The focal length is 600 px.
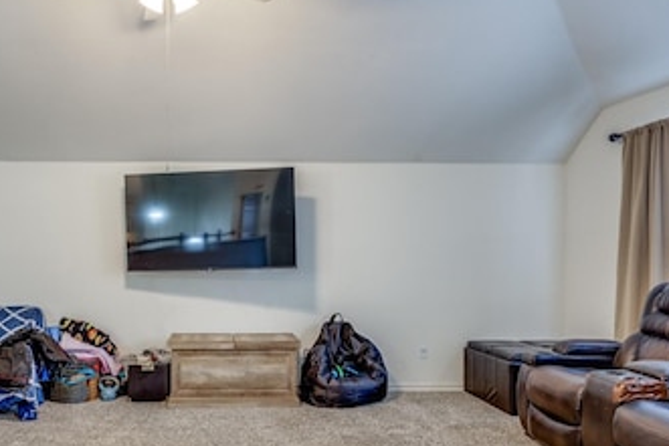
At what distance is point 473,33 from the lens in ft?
15.3

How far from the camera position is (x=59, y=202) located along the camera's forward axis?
5158 millimetres

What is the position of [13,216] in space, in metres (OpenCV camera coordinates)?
(-2.91, -0.06, 5.08)

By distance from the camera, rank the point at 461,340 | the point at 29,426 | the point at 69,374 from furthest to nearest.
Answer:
the point at 461,340 > the point at 69,374 > the point at 29,426

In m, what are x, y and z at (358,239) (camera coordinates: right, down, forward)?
(0.19, 0.16, 5.56)

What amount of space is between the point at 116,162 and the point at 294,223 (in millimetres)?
1718

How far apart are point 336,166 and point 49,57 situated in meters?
2.56

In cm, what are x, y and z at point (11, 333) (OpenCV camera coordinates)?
(-272, 93, 465)

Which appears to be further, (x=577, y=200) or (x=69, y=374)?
(x=577, y=200)

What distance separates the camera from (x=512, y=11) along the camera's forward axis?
4.54 m

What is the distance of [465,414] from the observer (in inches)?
181

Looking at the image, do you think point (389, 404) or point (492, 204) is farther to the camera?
point (492, 204)

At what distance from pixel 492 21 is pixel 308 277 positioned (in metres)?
2.48

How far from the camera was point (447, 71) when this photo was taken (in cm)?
490

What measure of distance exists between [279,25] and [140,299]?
2628 mm

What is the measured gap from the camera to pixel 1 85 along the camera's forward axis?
442cm

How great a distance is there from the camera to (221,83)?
4726 mm

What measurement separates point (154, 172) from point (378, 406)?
2761 mm

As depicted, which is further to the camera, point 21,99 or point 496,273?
point 496,273

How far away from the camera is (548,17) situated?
183 inches

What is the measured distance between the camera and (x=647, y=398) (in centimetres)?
318

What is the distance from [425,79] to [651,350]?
246 cm

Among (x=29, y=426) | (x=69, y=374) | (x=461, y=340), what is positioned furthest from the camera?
(x=461, y=340)
